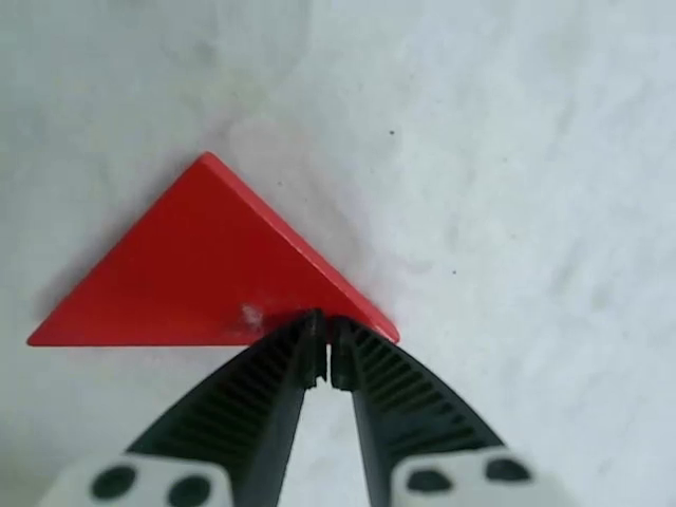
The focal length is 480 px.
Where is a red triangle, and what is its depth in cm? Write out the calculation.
Position in the image: (209, 269)
Opposite edges: (212, 154), (213, 344)
Size in the image = √((213 − 212)² + (344 − 154)²) = 190 px
Physical size ≈ 5.0 cm
Depth = focal length × physical size ÷ size in the image = 480 × 5.0 ÷ 190 = 12.6 cm
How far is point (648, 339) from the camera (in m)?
0.136
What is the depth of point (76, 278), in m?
0.125
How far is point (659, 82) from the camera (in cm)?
11.6
